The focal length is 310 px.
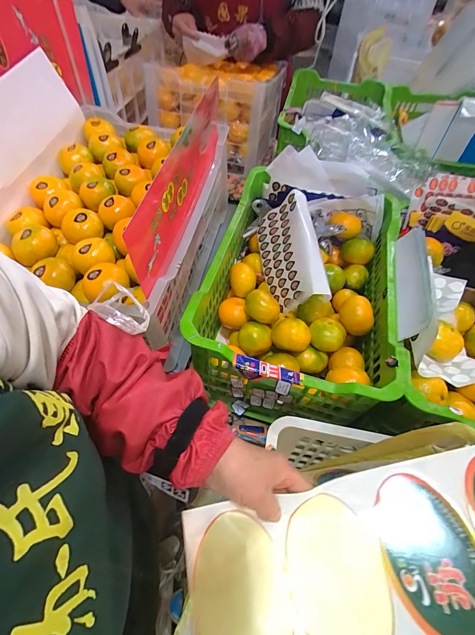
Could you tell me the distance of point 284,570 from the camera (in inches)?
11.95

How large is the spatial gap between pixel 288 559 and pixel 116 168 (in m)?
0.71

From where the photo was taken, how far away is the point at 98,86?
2.525 ft

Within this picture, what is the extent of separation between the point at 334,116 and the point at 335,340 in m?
0.64

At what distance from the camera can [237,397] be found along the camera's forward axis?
1.805 feet

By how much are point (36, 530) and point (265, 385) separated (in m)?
0.36

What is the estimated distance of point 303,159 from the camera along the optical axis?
2.145 feet

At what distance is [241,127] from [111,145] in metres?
0.41

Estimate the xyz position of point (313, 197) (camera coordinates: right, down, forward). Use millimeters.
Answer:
(168, -264, 692)

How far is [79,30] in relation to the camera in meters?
0.71

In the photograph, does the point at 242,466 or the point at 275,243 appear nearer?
the point at 242,466

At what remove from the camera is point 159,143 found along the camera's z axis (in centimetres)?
67.8

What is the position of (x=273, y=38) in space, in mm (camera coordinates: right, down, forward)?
(123, -955, 1083)

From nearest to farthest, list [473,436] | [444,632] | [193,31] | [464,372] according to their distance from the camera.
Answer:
1. [444,632]
2. [473,436]
3. [464,372]
4. [193,31]

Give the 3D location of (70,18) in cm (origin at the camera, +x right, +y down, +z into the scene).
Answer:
(-36.6, -65.4, 68.9)

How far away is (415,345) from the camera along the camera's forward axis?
0.47 m

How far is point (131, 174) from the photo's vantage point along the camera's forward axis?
61.6cm

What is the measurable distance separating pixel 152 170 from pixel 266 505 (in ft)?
2.10

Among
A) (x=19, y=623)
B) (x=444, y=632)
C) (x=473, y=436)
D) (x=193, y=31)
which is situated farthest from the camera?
(x=193, y=31)

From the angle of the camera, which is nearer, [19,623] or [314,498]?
[19,623]

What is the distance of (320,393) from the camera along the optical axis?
0.47 metres

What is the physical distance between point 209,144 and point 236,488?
0.68 metres

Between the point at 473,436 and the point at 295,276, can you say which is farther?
the point at 295,276
